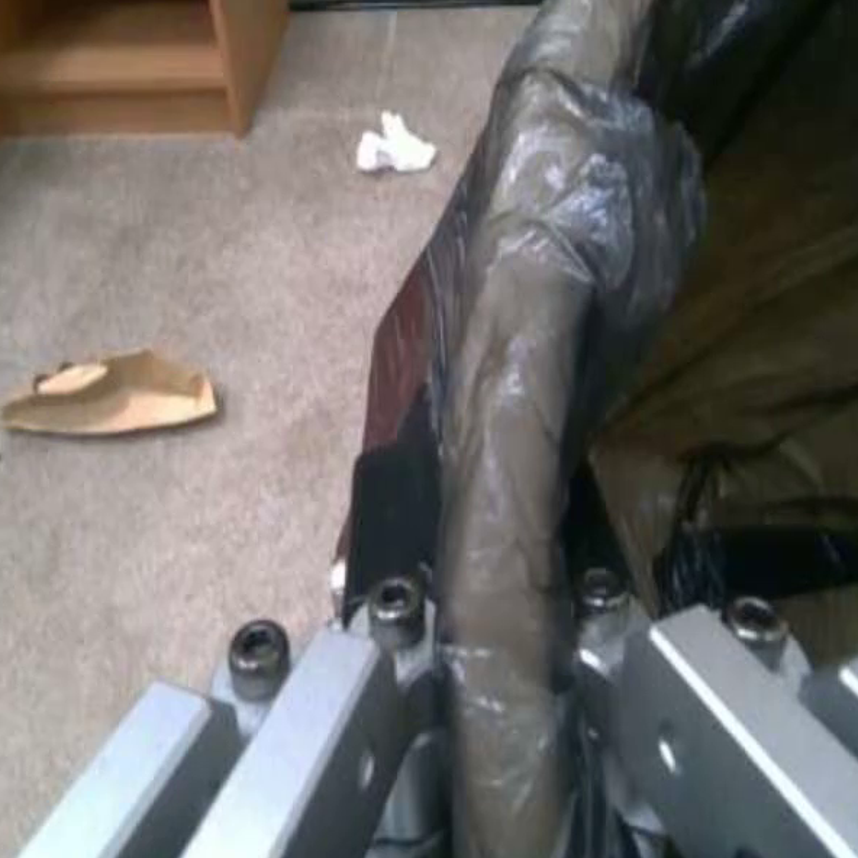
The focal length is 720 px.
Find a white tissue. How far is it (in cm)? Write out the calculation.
Pixel: (399, 148)
Edges: (360, 142), (428, 142)
Apparent size = 428 - 360 = 68 px
Real size ≈ 9.5 cm
Distance from the camera = focal length × real size / apparent size = 720 × 9.5 / 68 = 100.6 cm
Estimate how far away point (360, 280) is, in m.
0.857
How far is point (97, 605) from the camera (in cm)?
64.7
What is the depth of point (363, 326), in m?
0.807
